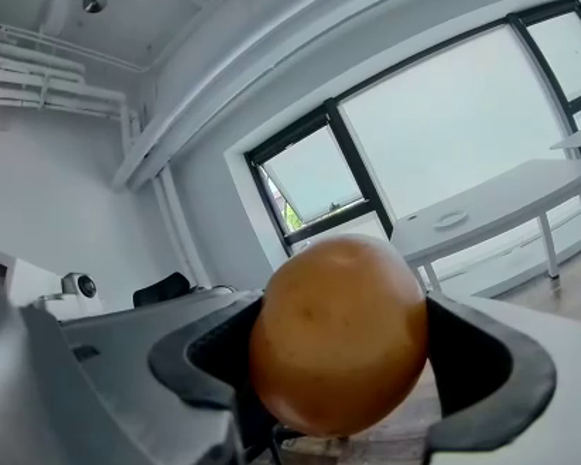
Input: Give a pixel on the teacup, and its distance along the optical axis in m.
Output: not in view
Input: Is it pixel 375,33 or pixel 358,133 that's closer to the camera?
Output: pixel 375,33
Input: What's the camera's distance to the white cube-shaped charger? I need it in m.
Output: no white cube-shaped charger visible
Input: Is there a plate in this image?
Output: yes
